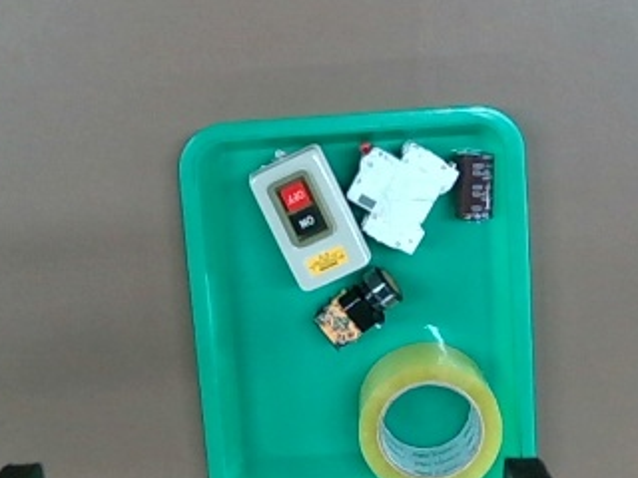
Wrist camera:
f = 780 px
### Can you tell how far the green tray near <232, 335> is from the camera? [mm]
about 639mm

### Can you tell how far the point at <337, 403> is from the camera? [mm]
about 654mm

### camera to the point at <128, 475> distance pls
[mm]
about 672mm

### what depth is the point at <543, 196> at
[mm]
about 615mm

